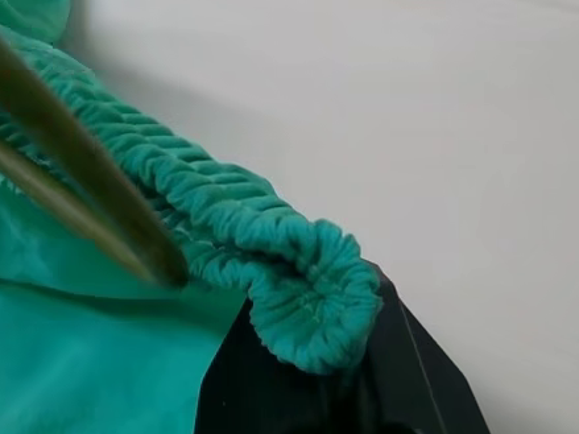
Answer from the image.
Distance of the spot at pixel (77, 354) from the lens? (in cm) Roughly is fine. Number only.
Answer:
12
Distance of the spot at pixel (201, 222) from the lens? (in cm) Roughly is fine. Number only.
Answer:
7
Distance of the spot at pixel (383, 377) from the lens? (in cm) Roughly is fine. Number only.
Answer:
6
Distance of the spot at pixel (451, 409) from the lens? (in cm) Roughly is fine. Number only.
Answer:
6
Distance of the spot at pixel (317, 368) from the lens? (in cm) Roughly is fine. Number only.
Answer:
6
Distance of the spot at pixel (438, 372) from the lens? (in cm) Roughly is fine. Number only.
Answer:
6
